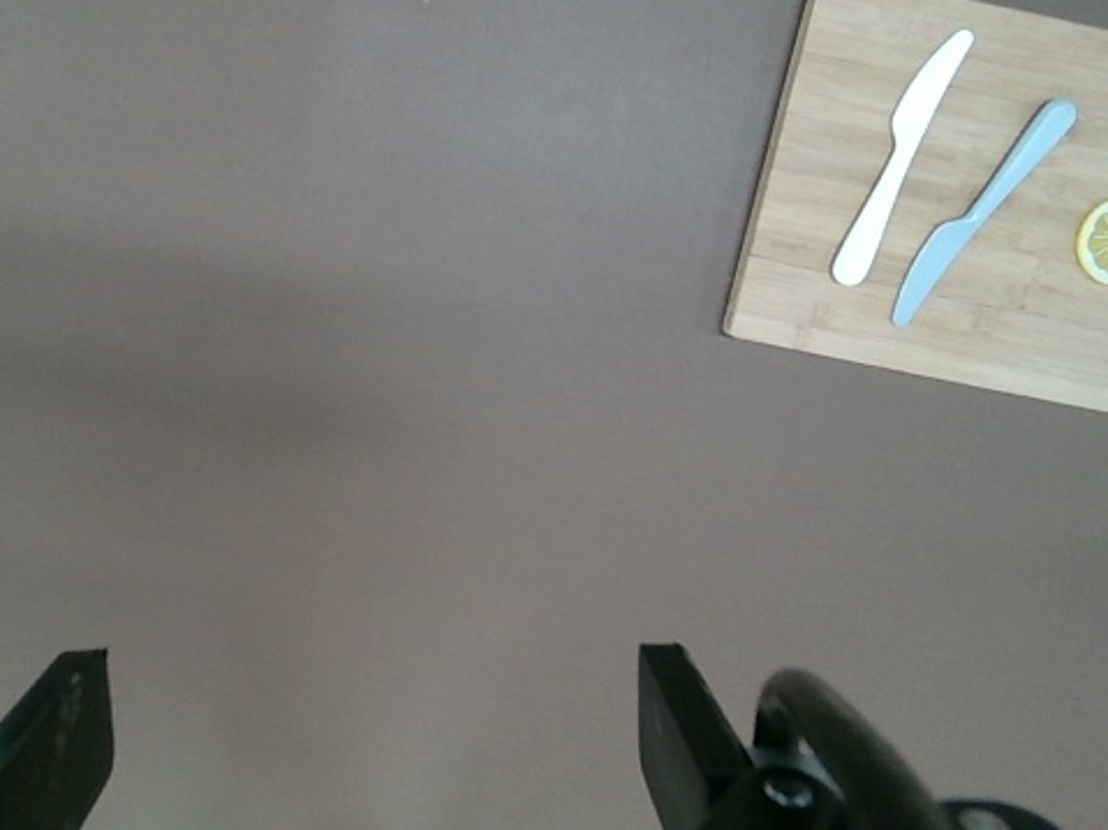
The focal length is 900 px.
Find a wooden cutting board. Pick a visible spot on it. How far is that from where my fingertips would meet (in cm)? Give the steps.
Where the fingertips would meet: pixel (374, 660), depth ≈ 16.4 cm
Wooden cutting board: pixel (1016, 320), depth ≈ 59.7 cm
Forward = object depth − fingertip depth = 59.7 − 16.4 = 43.3 cm
Right of the fingertips ≈ 40.4 cm
Down from the fingertips ≈ -6.9 cm
Distance = √(forward² + right² + down²) = √(43.3² + 40.4² + (-6.9)²) = 59.6 cm
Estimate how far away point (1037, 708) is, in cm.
65.8
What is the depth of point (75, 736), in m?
0.134
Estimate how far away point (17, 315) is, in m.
0.599
